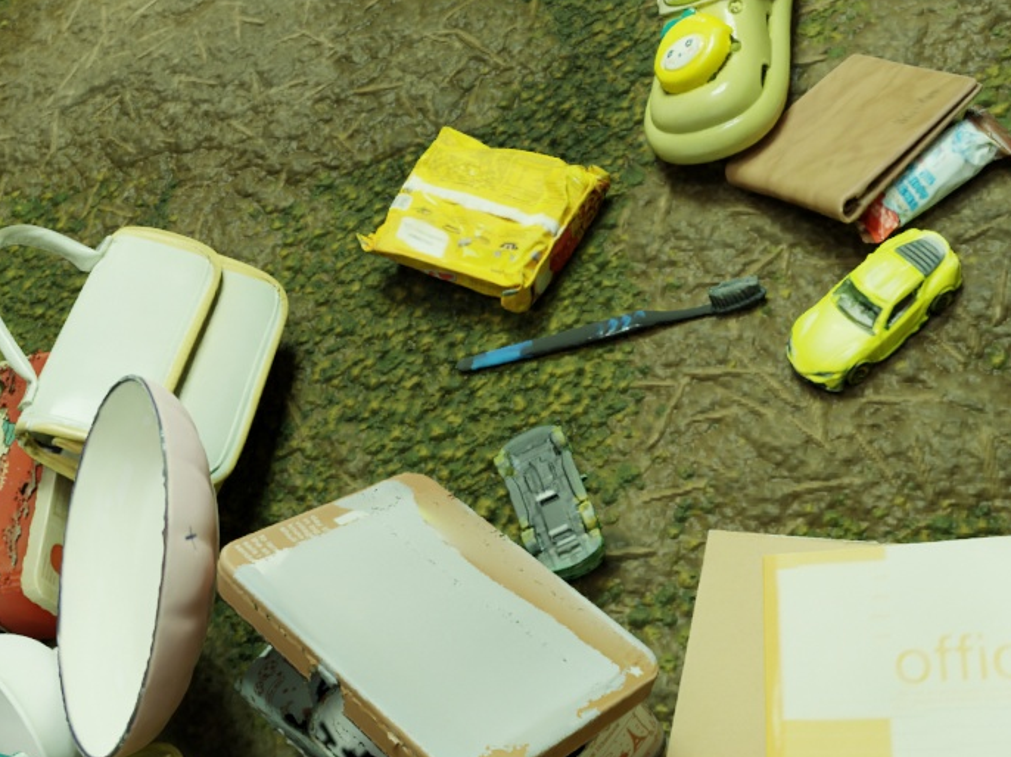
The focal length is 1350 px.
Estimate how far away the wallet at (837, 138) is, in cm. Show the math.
Opposite edges: (727, 176), (978, 85)
True size parallel to the image plane ≈ 15.2 cm
Size in the image = sqrt((978 - 727)^2 + (176 - 85)^2) = 267 px
Distance from the camera = focal length * true size / size in the image = 1350 * 15.2 / 267 = 76.9 cm
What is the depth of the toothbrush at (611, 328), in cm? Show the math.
Opposite edges: (464, 371), (763, 287)
True size parallel to the image plane ≈ 18.0 cm
Size in the image = sqrt((763 - 464)^2 + (371 - 287)^2) = 311 px
Distance from the camera = focal length * true size / size in the image = 1350 * 18.0 / 311 = 78.1 cm
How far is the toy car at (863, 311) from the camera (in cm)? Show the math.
Opposite edges: (798, 374), (948, 242)
True size parallel to the image plane ≈ 10.7 cm
Size in the image = sqrt((948 - 798)^2 + (374 - 242)^2) = 200 px
Distance from the camera = focal length * true size / size in the image = 1350 * 10.7 / 200 = 72.2 cm
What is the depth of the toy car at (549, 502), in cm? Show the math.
Opposite edges: (524, 431), (577, 578)
True size parallel to the image plane ≈ 8.5 cm
Size in the image = sqrt((577 - 524)^2 + (578 - 431)^2) = 156 px
Distance from the camera = focal length * true size / size in the image = 1350 * 8.5 / 156 = 73.6 cm
